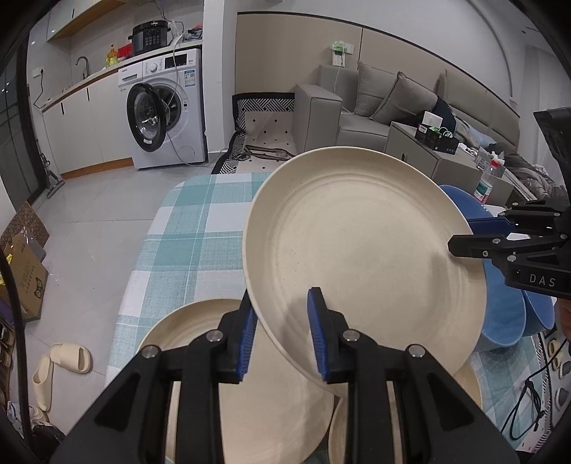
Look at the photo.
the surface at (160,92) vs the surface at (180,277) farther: the surface at (160,92)
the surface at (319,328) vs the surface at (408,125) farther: the surface at (408,125)
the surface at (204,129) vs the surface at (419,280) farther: the surface at (204,129)
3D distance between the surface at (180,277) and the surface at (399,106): 64 inches
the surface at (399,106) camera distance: 46 inches
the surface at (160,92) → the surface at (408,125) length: 68 inches
